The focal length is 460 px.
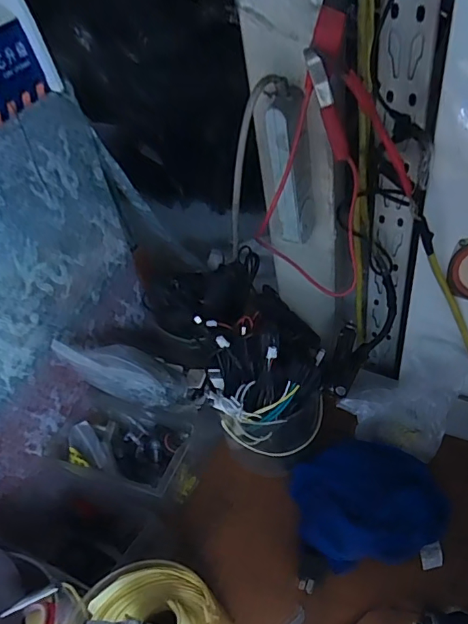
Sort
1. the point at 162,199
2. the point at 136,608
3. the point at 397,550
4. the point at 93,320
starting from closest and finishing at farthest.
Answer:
the point at 136,608, the point at 397,550, the point at 93,320, the point at 162,199

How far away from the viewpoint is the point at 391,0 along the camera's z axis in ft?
1.437

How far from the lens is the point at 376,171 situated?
0.499m

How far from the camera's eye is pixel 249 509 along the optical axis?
1.747ft

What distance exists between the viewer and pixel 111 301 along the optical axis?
624 millimetres

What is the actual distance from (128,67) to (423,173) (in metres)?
1.243

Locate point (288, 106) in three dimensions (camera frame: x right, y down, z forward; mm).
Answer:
(57, -158, 465)

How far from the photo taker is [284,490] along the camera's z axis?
21.39 inches

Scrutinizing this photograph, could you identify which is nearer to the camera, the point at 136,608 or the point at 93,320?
the point at 136,608

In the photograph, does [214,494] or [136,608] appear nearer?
[136,608]

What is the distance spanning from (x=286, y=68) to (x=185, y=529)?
0.463m

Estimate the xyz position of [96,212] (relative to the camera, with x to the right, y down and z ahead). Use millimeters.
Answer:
(-130, -83, 601)

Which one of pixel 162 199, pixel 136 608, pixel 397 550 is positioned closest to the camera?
pixel 136 608

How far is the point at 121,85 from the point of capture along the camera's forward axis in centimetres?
156.7

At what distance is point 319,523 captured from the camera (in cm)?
46.8

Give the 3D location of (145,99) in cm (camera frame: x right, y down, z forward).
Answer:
(-18.9, -50.2, 157.1)

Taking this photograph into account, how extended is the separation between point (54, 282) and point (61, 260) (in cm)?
2.3

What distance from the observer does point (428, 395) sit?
519 mm

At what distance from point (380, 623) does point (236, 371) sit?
31.2 cm

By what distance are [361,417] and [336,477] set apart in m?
0.079

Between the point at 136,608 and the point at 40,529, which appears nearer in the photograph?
the point at 136,608

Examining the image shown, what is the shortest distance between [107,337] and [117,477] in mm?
173

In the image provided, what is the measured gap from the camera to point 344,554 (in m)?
0.443
